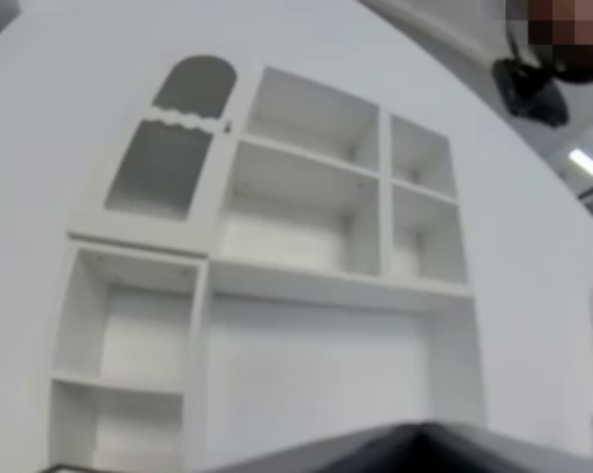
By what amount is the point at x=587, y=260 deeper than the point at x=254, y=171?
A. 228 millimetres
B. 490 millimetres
B.
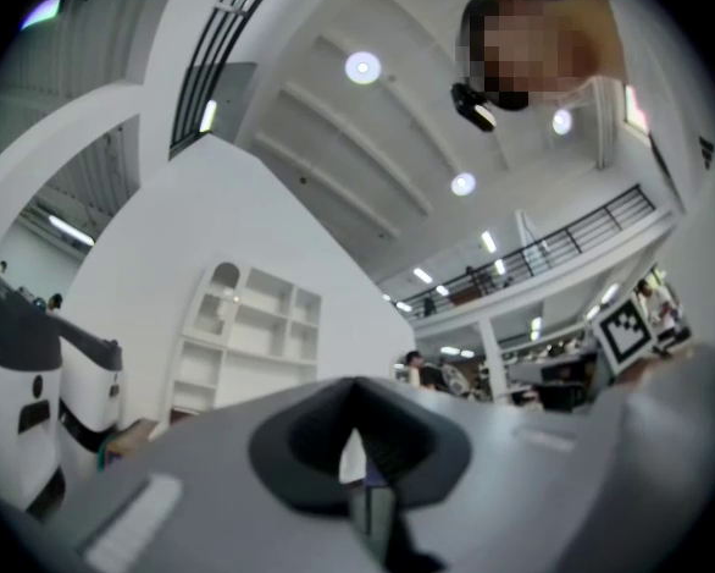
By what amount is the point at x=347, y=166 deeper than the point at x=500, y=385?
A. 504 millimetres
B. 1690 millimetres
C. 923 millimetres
B.
